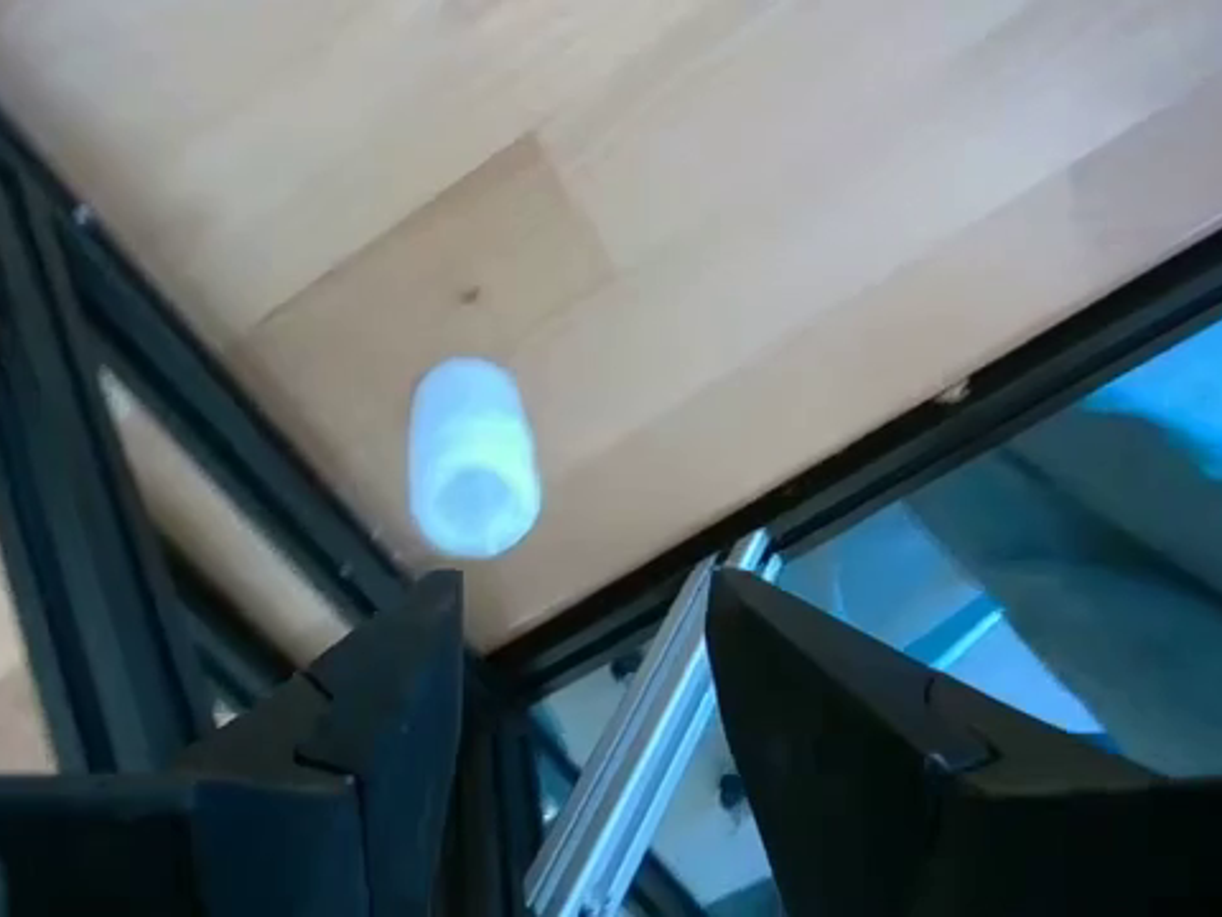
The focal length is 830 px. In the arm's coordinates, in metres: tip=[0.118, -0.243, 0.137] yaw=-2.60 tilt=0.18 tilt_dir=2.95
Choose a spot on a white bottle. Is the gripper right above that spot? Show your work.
White bottle: pixel (474, 457)
Going straight down, the gripper lands at: (469, 300)
Gap right in the image ≈ -0.004 m
Gap up in the image ≈ -0.023 m
Image right, in the arm's axes = (cos(yaw), sin(yaw)) = (cos(-2.60), sin(-2.60)) = (-0.857, -0.516)
Image up, in the arm's axes = (-sin(yaw), cos(yaw)) = (0.516, -0.857)
Move = gap right × image right + gap up × image up = -0.004 × (-0.857, -0.516) + (-0.023) × (0.516, -0.857) = (-0.008, 0.022) m
New position = tip + move = (0.118, -0.243) + (-0.008, 0.022) = (0.110, -0.221) m
Distance to move = √((-0.008)² + 0.022²) = 0.023 m
Lined up (within 0.02 m)? 0.023 ≥ 0.02, so no
